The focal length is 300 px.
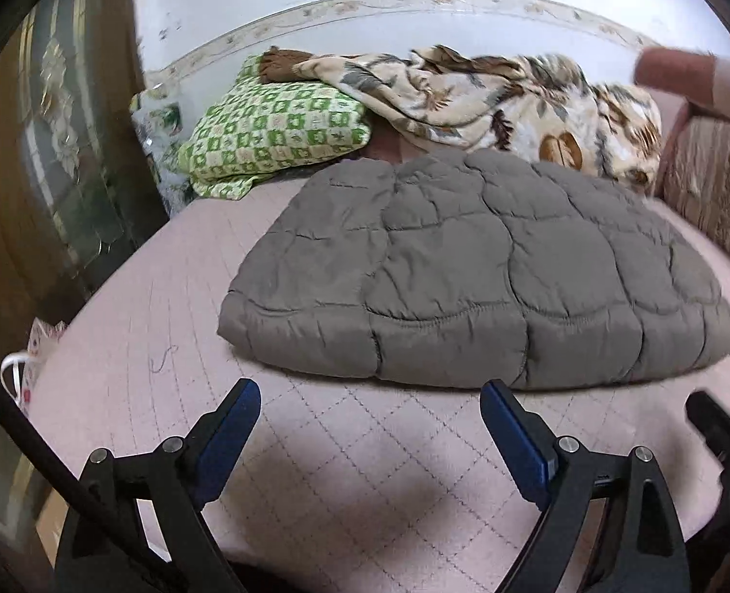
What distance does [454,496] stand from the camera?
5.86 inches

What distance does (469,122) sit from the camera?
1.809 feet

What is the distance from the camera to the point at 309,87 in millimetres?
554

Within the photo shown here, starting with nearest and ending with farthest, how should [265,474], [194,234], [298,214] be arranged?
1. [265,474]
2. [298,214]
3. [194,234]

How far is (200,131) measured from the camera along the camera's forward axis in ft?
2.052

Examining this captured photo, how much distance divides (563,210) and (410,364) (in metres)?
0.194

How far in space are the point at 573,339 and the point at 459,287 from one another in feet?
0.280

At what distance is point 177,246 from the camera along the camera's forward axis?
0.518 m

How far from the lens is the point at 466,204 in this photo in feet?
0.785

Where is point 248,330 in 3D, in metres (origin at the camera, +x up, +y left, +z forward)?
(-0.025, 0.087, 0.209)

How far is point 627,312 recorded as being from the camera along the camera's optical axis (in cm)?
14.8

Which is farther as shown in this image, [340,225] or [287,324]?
[340,225]

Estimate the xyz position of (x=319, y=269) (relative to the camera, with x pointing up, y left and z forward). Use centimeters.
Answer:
(2.0, 3.5, 22.4)

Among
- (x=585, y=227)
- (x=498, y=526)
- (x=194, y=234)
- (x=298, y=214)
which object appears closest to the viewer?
(x=498, y=526)

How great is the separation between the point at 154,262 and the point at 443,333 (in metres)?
0.564

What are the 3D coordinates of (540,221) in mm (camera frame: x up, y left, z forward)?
(62, -143, 208)

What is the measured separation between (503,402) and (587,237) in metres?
0.186

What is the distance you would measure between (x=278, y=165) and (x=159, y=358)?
0.531m

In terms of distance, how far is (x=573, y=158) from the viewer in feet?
1.639

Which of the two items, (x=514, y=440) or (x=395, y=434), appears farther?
(x=395, y=434)

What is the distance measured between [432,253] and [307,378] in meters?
0.141

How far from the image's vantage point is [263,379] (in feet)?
0.789
